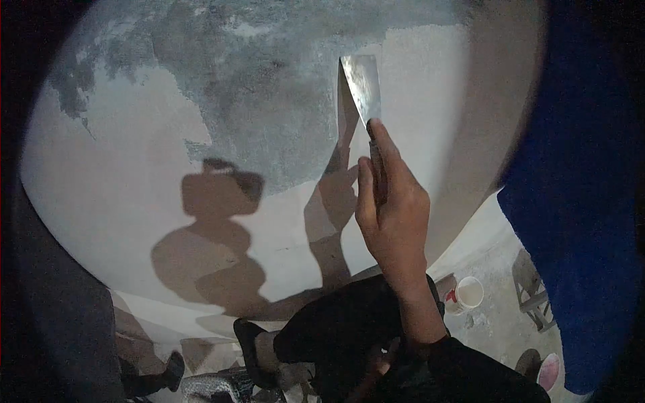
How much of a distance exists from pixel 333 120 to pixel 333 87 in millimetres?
38

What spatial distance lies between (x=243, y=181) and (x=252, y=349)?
1.580ft

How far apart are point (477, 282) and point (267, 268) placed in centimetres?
106.0

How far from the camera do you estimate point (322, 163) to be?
0.815 feet

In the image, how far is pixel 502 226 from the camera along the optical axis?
1015mm

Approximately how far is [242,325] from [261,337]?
0.122 m

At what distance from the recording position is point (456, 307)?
884 mm

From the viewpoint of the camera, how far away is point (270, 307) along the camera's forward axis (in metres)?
0.526

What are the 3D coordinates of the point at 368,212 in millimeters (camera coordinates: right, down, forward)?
(31, 2, 188)

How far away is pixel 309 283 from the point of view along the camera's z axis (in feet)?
1.584

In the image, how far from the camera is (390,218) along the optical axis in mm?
172

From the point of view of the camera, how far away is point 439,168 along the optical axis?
33.5 cm

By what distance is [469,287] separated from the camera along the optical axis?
89.3 cm

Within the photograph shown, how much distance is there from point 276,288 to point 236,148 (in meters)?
0.366

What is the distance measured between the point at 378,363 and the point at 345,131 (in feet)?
1.596

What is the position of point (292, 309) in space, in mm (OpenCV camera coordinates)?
(-122, 291, 545)

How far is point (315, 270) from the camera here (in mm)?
443

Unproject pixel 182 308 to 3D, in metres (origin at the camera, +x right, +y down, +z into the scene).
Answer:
(-0.426, 0.277, 0.417)
